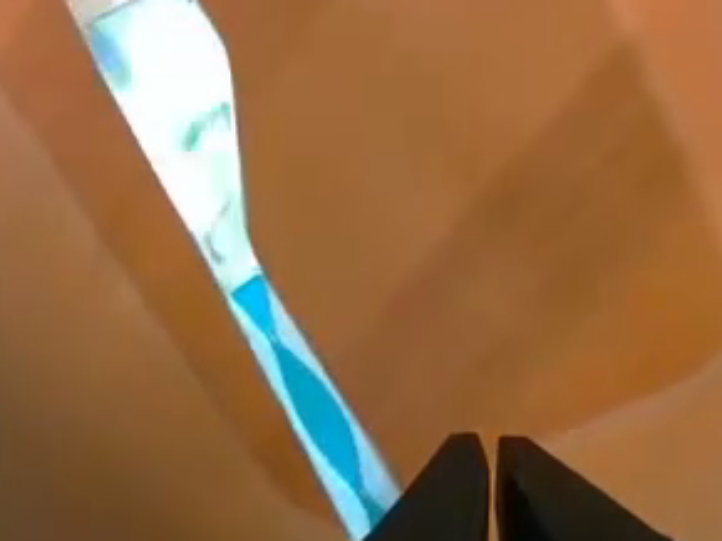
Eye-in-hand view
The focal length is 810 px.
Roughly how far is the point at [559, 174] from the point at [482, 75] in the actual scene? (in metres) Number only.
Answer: 0.02
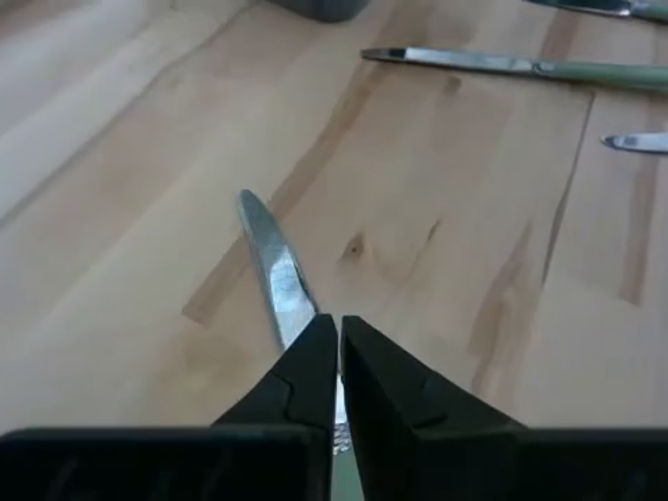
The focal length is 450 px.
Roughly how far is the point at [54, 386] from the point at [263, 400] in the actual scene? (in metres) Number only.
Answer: 0.13
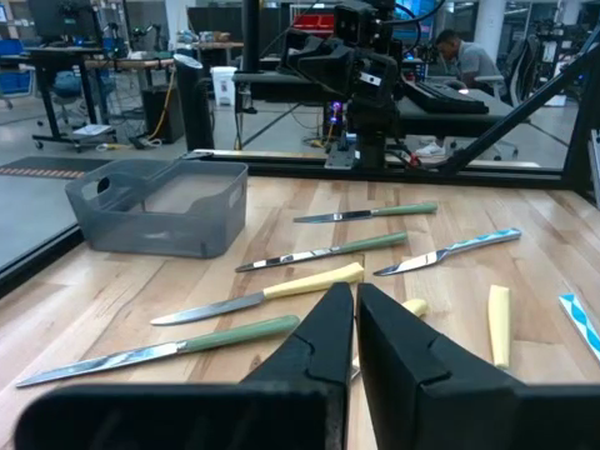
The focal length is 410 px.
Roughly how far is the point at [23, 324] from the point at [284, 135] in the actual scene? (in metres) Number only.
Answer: 3.85
